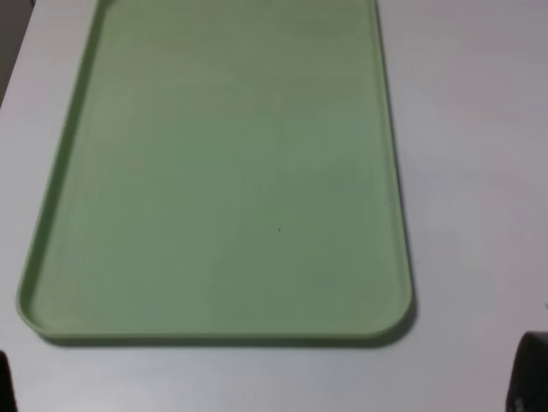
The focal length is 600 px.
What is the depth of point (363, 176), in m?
0.447
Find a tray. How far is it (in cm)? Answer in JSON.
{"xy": [223, 206], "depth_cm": 44.3}
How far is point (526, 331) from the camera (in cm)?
37.1
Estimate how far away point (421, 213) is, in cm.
42.7
